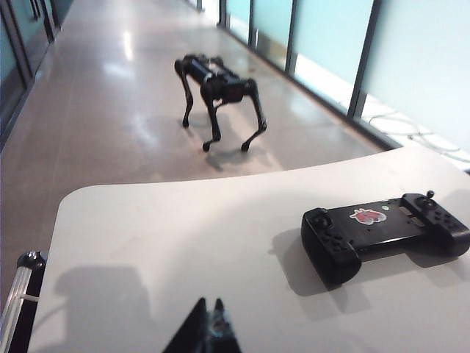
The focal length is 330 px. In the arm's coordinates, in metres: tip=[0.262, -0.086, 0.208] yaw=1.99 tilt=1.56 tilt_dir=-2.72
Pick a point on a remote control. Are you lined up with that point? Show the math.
Remote control: at (382, 232)
Where the gripper would land, going straight down: below the picture
Gap right in the picture ~ 0.195 m
Gap up in the picture ~ 0.295 m
Picture right, in the arm's axes = (cos(yaw), sin(yaw)) = (cos(1.99), sin(1.99)) = (-0.407, 0.913)
Picture up, in the arm's axes = (-sin(yaw), cos(yaw)) = (-0.913, -0.407)
Move = gap right * picture right + gap up * picture up = 0.195 * (-0.407, 0.913) + 0.295 * (-0.913, -0.407) = (-0.349, 0.058) m
New position = tip + move = (0.262, -0.086) + (-0.349, 0.058) = (-0.087, -0.028) m
Distance to move = sqrt((-0.349)**2 + 0.058**2) = 0.354 m
Lined up (within 0.02 m)? 0.354 >= 0.02, so no
